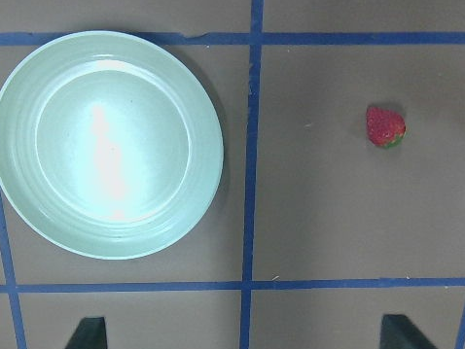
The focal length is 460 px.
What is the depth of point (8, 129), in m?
0.387
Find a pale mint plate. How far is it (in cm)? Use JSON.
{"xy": [108, 150], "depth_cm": 40.7}
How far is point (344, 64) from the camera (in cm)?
39.3
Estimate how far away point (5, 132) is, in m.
0.386
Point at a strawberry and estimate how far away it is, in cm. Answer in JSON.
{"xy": [384, 123], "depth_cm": 38.8}
